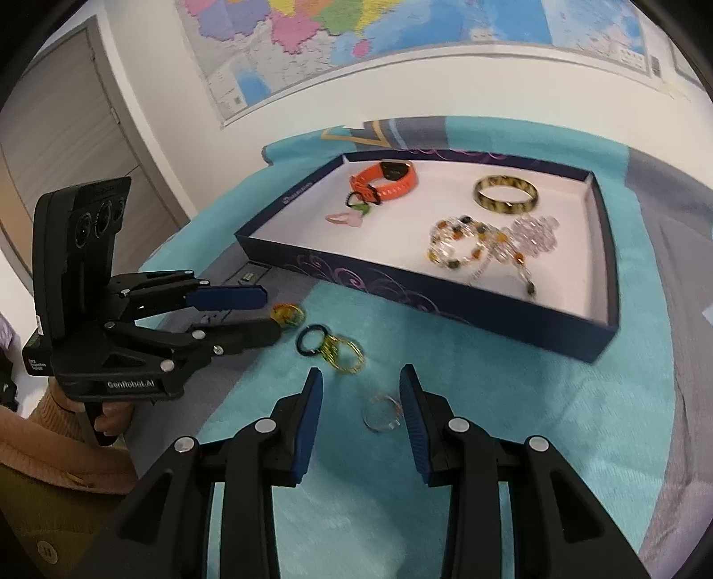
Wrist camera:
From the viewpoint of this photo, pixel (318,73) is 14 inches away.
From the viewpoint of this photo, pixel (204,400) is 6 inches away.
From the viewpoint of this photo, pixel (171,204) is 43 inches away.
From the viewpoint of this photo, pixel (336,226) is 10 inches away.
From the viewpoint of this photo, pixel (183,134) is 29 inches away.
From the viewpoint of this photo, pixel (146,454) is 5 inches away.
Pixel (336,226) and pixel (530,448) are 9 inches apart.
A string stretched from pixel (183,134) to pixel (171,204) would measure 19 inches.
